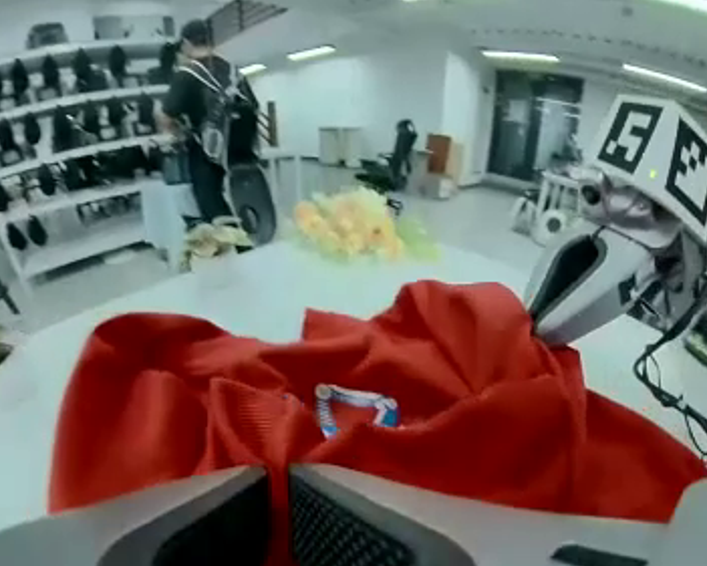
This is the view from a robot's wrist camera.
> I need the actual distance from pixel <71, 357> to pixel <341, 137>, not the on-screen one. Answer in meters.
6.09
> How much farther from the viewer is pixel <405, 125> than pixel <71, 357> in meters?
3.19
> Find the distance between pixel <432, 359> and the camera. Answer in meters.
0.22
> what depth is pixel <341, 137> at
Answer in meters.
5.60
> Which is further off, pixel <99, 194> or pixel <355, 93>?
pixel <355, 93>
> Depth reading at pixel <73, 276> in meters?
1.90
